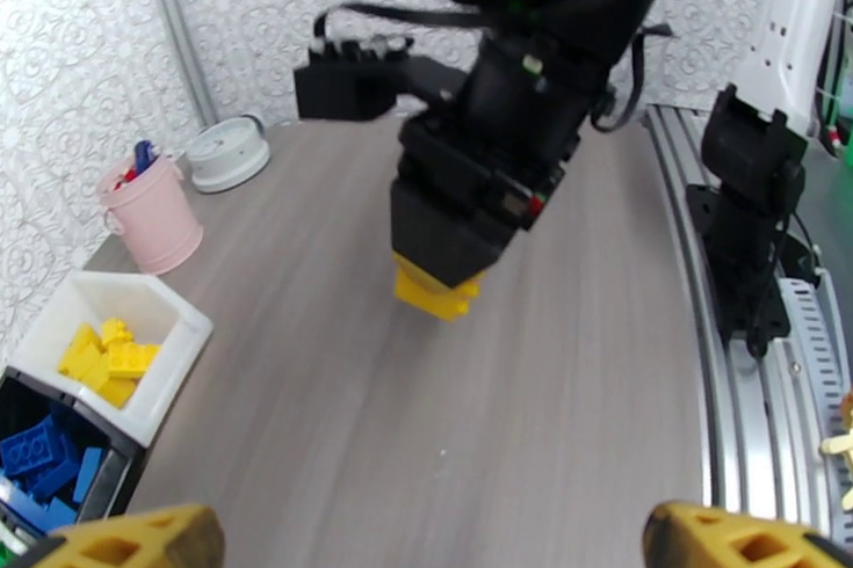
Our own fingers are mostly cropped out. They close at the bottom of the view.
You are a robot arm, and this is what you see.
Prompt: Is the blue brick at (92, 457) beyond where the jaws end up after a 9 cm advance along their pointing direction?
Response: yes

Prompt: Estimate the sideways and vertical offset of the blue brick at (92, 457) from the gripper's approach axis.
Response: You'd move 25.4 cm to the left and 14.9 cm down.

